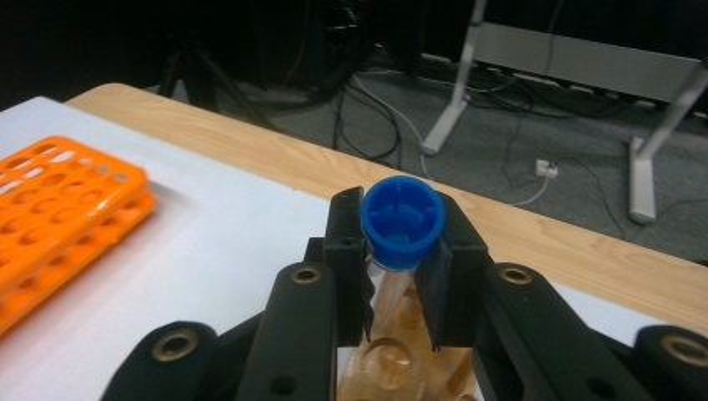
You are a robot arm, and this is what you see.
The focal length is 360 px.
Operator: The surface at (257, 84) closer than the surface at (17, 209)?
Robot: no
Operator: How far is the surface at (276, 151) from where the picture was taken in centimeters? Tell me briefly.
Robot: Measured from the camera, the surface at (276, 151) is 44.2 centimetres away.
Operator: Estimate depth: the surface at (351, 340). Report lengths in centimeters. Tell me briefly.
Robot: Measured from the camera, the surface at (351, 340) is 8.1 centimetres away.
Operator: Distance from the surface at (493, 241) to the surface at (17, 209) in centimeters? Tell me briefly.
Robot: From the surface at (17, 209) to the surface at (493, 241) it is 39.7 centimetres.
